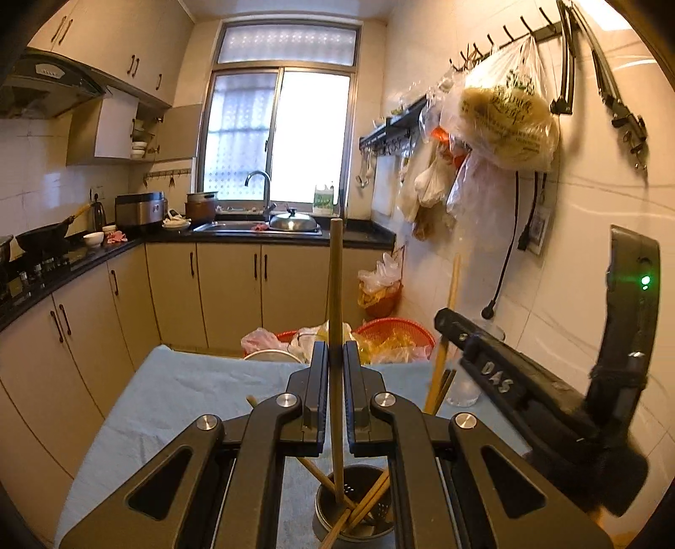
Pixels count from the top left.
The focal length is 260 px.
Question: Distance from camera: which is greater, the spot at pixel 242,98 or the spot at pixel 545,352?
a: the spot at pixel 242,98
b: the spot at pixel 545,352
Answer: a

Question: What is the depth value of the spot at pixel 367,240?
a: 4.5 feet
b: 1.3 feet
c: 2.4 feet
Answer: a

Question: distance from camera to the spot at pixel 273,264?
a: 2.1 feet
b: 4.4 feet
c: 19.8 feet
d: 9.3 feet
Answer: b

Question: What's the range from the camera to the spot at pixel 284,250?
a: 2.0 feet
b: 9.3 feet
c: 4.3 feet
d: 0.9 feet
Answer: c

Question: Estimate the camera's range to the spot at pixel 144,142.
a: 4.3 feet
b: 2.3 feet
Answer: a

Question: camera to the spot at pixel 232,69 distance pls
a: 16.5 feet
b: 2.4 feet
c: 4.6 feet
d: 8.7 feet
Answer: c

